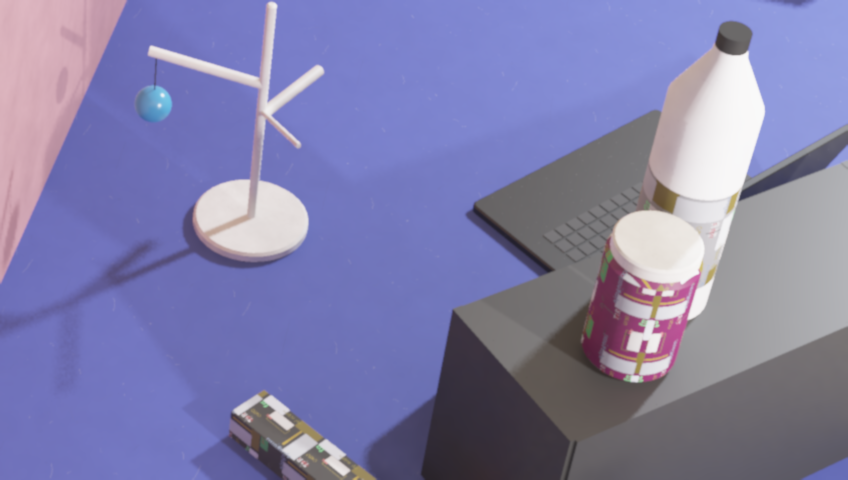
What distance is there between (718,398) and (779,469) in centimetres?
21.6

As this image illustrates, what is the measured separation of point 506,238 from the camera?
2347mm

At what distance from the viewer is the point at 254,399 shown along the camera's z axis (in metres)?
2.063

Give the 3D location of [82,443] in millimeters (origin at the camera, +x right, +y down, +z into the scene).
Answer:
(-342, 204, 2039)

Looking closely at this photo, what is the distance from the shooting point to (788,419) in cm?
202.1

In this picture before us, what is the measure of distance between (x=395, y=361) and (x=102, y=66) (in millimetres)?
587

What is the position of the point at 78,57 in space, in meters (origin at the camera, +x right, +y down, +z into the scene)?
(-0.402, -0.212, 2.369)

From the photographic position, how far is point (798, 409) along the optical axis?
79.50 inches

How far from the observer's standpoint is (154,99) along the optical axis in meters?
2.189

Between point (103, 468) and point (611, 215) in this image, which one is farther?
point (611, 215)

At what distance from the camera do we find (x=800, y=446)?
2077 millimetres

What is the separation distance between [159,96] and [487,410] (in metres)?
0.544

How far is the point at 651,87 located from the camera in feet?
8.544

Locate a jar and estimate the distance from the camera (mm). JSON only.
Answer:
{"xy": [643, 296], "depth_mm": 1791}

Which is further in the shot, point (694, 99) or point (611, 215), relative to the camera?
point (611, 215)

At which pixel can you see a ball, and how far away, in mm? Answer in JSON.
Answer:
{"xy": [152, 104], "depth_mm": 2188}

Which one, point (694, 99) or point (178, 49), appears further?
point (178, 49)

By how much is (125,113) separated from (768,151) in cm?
79.4

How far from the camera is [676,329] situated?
183.2cm
